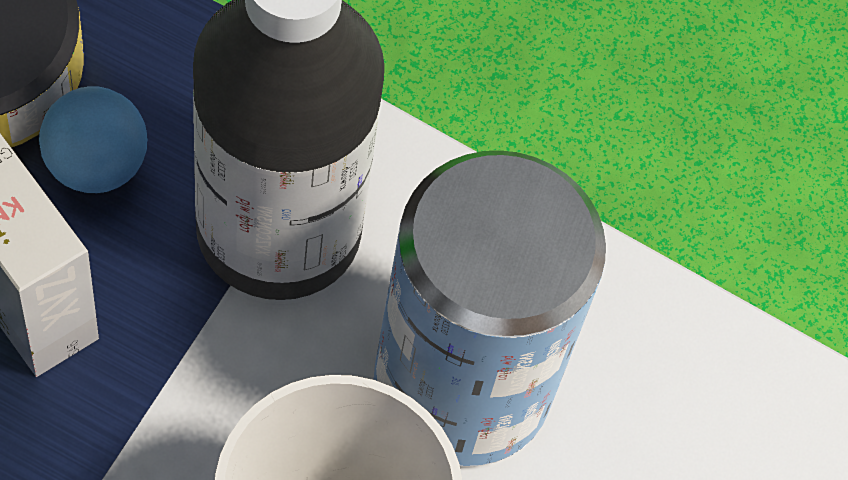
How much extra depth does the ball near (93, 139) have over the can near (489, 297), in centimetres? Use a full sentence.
The distance from the camera to the ball near (93, 139) exceeds that to the can near (489, 297) by 10.8 centimeters.
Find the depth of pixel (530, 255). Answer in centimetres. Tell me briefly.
The camera sees pixel (530, 255) at a depth of 63.0 centimeters.
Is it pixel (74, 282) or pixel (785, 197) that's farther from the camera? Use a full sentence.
From the camera's viewpoint, the farther of pixel (74, 282) and pixel (785, 197) is pixel (785, 197).
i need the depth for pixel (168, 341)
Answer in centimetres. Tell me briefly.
Pixel (168, 341) has a depth from the camera of 73.7 centimeters.
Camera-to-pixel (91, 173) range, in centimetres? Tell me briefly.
The camera sees pixel (91, 173) at a depth of 73.4 centimeters.
